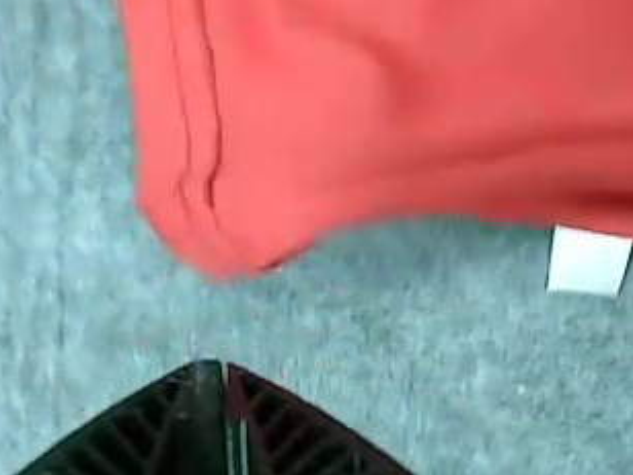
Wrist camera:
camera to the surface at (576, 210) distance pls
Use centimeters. 19.2 cm.
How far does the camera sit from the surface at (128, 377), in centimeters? 20.9 cm.
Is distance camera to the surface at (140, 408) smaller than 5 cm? No.
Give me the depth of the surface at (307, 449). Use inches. 4.5 in.
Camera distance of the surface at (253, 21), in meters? 0.180 m.
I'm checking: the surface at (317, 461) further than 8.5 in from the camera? No.
